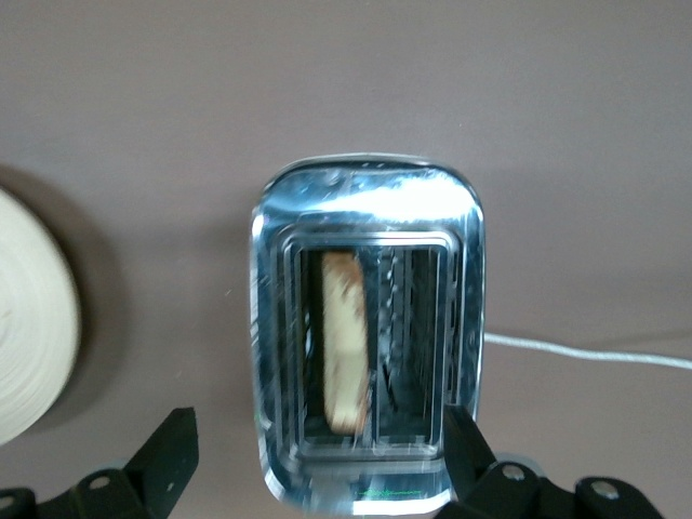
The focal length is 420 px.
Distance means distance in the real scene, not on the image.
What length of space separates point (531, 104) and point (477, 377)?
295 millimetres

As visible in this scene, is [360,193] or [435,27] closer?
[360,193]

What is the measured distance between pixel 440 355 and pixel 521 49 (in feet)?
1.066

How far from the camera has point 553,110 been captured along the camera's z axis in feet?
1.394

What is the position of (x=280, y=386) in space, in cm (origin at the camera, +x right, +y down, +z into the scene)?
(-4.5, 8.4, 27.9)

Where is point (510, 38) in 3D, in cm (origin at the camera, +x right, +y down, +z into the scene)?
(16.2, -22.2, 41.3)

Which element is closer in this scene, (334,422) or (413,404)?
(334,422)

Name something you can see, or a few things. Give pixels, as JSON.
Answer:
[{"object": "toaster", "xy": [368, 335]}]

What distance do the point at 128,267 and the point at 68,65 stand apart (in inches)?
8.20

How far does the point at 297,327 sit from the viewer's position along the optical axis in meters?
0.277

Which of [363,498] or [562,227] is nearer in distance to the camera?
[363,498]

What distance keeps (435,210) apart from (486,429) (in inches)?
13.06

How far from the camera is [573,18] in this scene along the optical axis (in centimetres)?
41.1

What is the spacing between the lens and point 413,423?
30.9 cm

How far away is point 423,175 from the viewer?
0.844ft

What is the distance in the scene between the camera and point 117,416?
1.541 ft

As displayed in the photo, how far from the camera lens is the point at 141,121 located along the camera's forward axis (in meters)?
0.420

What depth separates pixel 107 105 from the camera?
1.370ft
